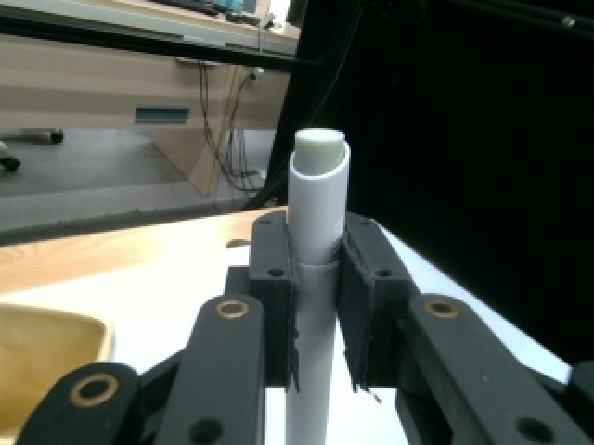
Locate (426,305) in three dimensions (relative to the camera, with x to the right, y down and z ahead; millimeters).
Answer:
(23, 15, 74)

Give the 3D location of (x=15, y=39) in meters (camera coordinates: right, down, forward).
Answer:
(-0.782, -0.510, 1.061)

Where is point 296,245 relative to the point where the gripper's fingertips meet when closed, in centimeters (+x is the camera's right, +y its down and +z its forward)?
(-0.2, -0.2, -1.4)

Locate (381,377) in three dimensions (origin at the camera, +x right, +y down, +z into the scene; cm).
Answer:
(1.7, 3.2, 8.4)

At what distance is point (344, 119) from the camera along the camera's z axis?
62.51 inches

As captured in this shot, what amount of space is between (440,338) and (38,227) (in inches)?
60.12

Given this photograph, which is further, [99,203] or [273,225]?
[99,203]

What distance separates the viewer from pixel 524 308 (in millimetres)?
1239

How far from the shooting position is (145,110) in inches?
56.13

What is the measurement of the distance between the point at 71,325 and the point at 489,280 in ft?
4.351

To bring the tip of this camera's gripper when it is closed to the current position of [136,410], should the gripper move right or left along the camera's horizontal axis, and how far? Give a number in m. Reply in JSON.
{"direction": "left", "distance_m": 0.024}

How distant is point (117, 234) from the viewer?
0.488 meters

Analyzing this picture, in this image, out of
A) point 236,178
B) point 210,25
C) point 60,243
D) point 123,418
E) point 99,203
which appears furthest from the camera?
point 236,178

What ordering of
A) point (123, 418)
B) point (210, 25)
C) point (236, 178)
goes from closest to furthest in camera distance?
point (123, 418) < point (210, 25) < point (236, 178)

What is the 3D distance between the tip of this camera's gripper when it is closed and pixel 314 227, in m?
0.020

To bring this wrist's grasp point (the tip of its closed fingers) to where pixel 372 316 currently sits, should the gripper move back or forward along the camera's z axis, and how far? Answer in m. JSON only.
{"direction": "back", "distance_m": 0.034}

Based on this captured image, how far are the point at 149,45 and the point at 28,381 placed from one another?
3.127 feet

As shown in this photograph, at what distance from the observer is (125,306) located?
376 millimetres

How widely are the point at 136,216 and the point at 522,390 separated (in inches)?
63.12

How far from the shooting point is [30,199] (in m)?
1.405

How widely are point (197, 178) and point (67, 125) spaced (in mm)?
638

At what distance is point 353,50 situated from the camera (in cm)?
143.2

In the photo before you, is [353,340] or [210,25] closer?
[353,340]

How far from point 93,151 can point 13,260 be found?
5.329ft

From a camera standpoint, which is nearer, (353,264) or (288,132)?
(353,264)

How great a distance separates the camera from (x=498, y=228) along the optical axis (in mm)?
1272

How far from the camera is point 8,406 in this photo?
234 mm
